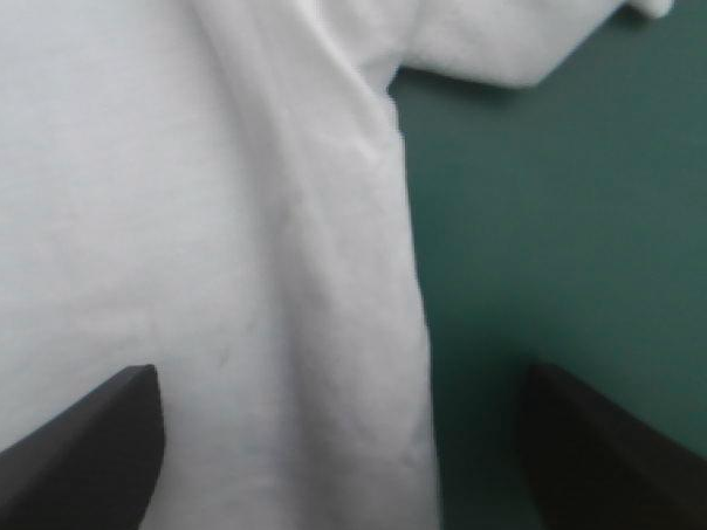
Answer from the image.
Is the strip of image to the left of the sleeve @ [510, 43] narrower than the strip to its right?
Answer:
no
Is the claim 'the T-shirt @ [183, 201] is not on the right side of the photo' correct?
Answer:
yes
